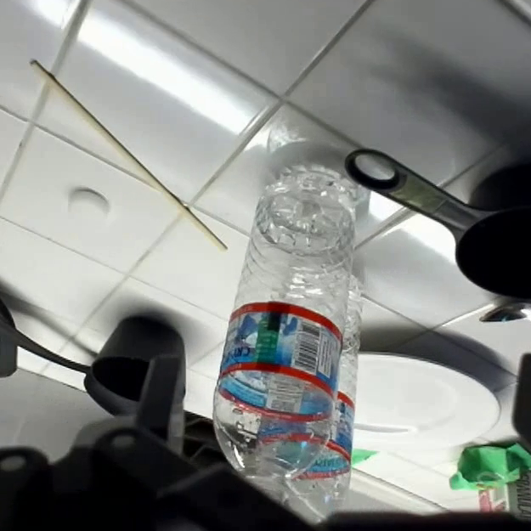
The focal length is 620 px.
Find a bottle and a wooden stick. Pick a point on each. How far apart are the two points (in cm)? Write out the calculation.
Bottle: pixel (274, 397), depth ≈ 29.7 cm
Wooden stick: pixel (36, 65), depth ≈ 34.6 cm
Offset across the image ≈ 21.8 cm
Depth offset = 34.6 - 29.7 = 4.9 cm
Distance = sqrt(offset across the image^2 + depth offset^2) = sqrt(21.8^2 + 4.9^2) = 22.3 cm
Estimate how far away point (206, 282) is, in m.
0.496
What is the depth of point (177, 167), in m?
0.395
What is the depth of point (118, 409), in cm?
67.0
